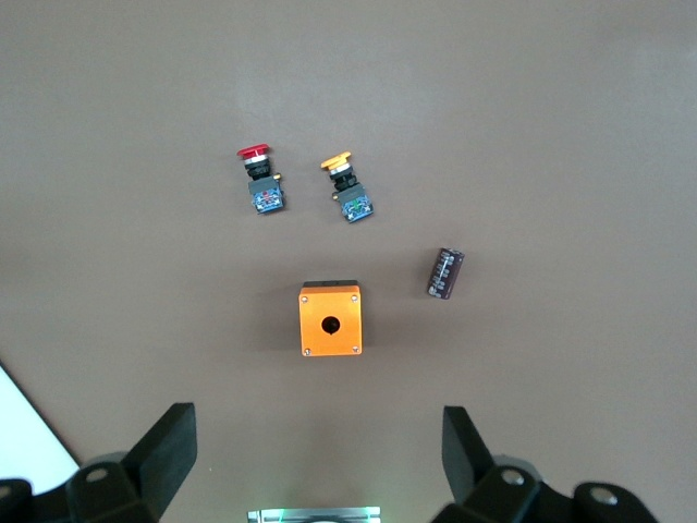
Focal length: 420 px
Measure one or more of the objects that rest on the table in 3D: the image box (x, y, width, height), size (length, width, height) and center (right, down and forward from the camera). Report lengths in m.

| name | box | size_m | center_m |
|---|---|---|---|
| orange control box | [298, 280, 65, 77] | [0.084, 0.071, 0.064] | [-0.022, 0.065, 0.531] |
| black cylindrical capacitor | [428, 247, 37, 53] | [0.064, 0.029, 0.029] | [0.122, 0.014, 0.540] |

